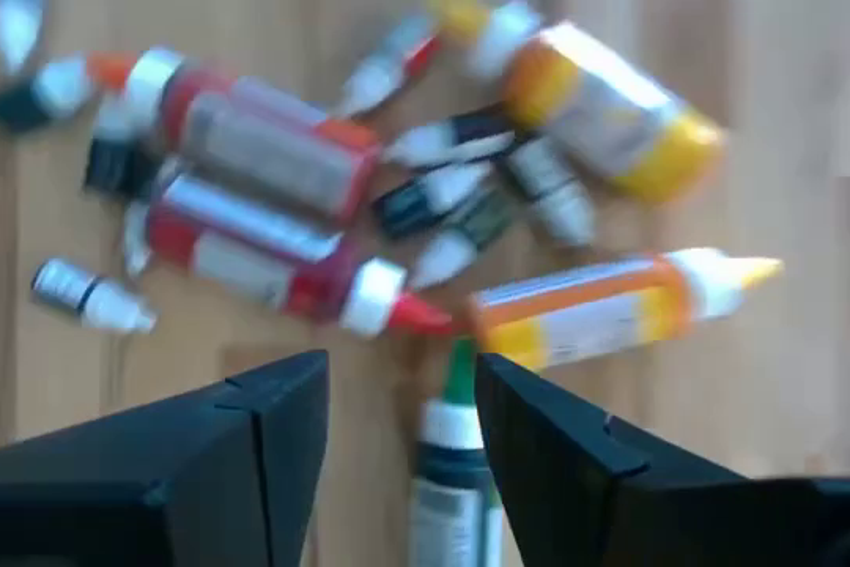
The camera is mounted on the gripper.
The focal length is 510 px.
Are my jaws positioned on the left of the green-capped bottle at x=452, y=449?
Yes

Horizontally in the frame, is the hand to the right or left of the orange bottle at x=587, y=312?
Left

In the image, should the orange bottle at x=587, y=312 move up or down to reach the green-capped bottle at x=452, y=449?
Down

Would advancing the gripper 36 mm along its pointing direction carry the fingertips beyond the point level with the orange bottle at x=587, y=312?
No

